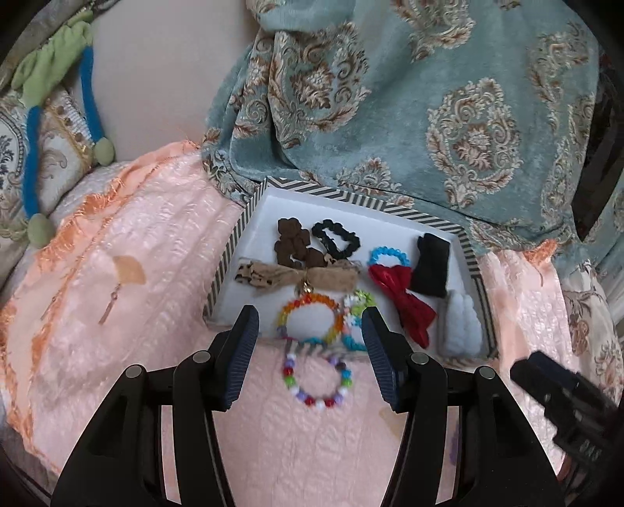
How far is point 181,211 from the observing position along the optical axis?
0.322 m

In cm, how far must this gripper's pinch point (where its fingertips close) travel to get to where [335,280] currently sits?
13.0

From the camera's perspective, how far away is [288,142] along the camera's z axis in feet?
1.177

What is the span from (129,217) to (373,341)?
373 millimetres

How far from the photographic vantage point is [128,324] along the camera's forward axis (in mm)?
208

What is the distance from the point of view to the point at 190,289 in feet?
0.756

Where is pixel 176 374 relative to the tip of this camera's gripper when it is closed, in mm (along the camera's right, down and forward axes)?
(-43, 4, -67)

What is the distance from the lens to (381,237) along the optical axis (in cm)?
34.0

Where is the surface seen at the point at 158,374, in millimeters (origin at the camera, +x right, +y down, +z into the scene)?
(-55, 43, 67)

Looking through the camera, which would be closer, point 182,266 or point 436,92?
point 182,266

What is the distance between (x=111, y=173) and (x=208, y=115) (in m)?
0.339

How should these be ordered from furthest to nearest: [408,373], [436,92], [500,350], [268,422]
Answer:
1. [436,92]
2. [500,350]
3. [268,422]
4. [408,373]

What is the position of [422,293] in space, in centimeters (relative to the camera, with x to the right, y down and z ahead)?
(14.6, 4.9, 28.4)

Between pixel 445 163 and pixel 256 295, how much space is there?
36.4 cm

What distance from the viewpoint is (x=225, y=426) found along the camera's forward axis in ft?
0.535

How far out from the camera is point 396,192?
38.2 centimetres

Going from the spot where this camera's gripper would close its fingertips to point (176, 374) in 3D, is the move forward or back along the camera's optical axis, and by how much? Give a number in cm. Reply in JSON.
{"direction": "back", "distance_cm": 6.7}

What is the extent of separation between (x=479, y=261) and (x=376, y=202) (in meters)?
0.217

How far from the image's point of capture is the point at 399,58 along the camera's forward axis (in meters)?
0.254

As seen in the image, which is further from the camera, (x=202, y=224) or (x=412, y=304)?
(x=202, y=224)

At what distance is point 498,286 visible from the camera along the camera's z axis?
29.4 cm

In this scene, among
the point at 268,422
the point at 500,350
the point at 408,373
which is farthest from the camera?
the point at 500,350

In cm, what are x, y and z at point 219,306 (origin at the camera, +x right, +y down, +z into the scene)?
(-9.1, 5.1, 22.9)

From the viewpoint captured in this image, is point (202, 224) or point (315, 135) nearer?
point (202, 224)

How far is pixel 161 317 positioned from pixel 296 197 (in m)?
0.248

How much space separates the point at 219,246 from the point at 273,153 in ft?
0.651

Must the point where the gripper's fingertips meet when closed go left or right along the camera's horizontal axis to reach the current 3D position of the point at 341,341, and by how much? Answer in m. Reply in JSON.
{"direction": "right", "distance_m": 0.033}
